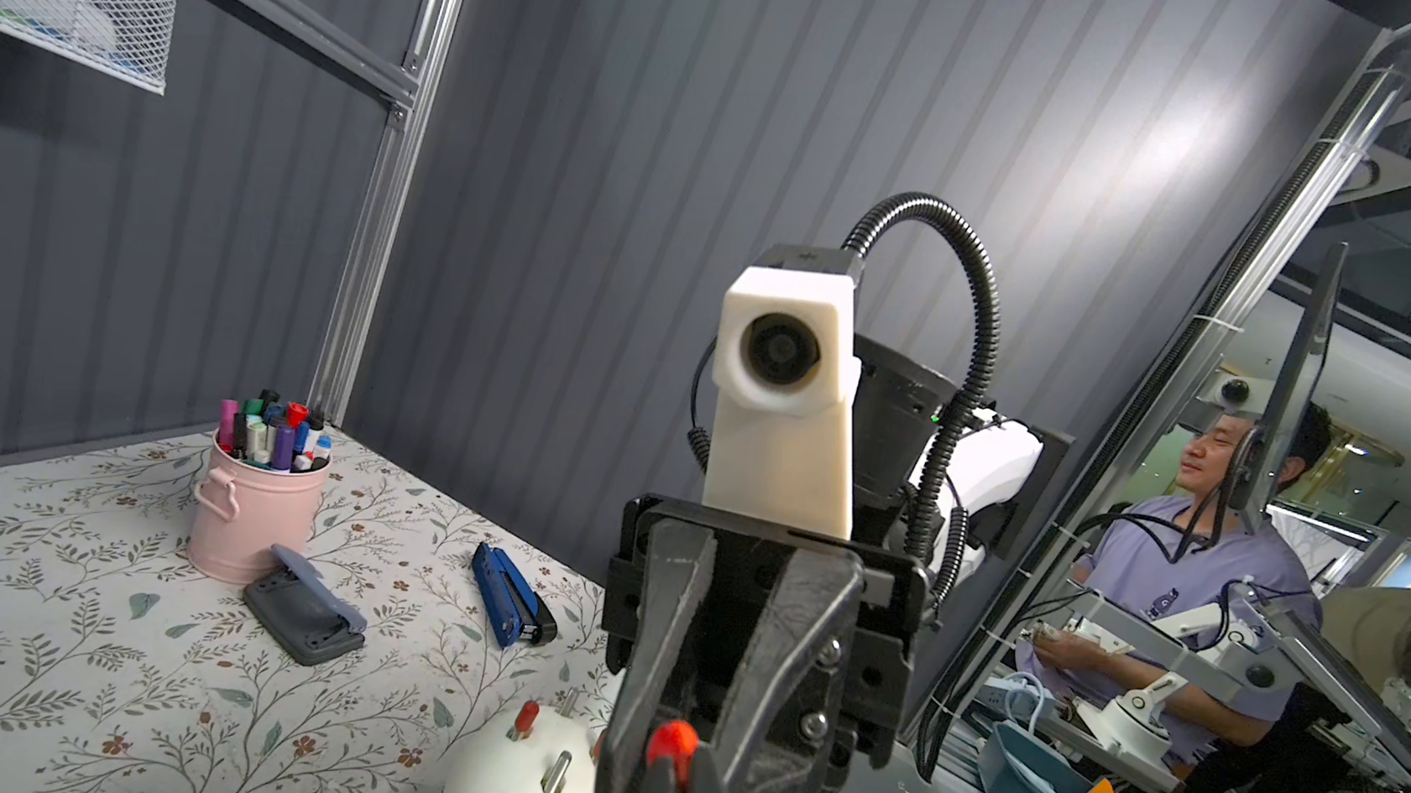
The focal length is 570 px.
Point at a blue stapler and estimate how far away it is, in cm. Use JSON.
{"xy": [521, 619], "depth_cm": 63.4}
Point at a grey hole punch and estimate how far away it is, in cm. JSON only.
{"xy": [309, 619], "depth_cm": 50.6}
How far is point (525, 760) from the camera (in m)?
0.366
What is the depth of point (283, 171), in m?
0.674
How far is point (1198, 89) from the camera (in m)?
0.620
